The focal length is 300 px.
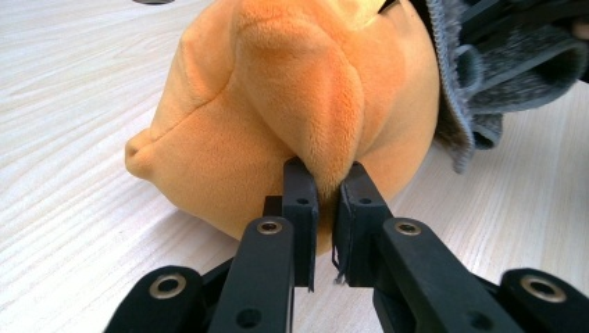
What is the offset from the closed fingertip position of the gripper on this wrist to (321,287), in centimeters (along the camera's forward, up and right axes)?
(3.4, -5.2, 0.4)

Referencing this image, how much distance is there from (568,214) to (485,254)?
0.083 meters

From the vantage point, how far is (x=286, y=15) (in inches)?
3.12

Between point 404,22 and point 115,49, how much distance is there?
0.247 m

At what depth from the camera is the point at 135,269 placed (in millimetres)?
140

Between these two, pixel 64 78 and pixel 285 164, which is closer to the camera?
pixel 285 164

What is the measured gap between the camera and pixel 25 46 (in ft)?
0.776

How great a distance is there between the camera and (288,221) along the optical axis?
7.5 cm

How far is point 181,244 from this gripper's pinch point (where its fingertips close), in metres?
0.083

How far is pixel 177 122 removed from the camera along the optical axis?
0.338 feet

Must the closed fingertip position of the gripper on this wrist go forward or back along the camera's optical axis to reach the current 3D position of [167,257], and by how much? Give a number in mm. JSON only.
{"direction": "forward", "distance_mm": 33}

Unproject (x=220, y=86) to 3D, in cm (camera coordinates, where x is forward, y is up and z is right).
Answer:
(9.5, 2.5, -2.4)

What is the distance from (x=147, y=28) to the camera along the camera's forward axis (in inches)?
11.02

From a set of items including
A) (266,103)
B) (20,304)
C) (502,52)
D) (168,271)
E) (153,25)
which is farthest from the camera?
(153,25)

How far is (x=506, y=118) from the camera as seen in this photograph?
0.268 meters

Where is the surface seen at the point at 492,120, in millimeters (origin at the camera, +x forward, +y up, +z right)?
(198, 31, 131)

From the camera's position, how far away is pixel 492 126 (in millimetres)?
200

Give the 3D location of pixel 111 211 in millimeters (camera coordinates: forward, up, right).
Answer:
(157, -24, -96)

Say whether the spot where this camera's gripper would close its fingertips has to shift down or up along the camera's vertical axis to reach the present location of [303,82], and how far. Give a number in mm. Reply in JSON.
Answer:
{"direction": "up", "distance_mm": 31}

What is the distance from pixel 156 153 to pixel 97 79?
158mm

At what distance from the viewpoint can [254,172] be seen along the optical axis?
0.099m

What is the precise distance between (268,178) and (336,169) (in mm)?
23

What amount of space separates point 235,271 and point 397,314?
0.122 ft

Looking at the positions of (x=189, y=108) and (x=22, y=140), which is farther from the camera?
(x=22, y=140)

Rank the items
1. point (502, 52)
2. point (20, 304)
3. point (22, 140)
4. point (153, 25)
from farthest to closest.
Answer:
point (153, 25) → point (22, 140) → point (502, 52) → point (20, 304)

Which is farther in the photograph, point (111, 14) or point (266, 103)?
point (111, 14)

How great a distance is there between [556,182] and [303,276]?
0.238m
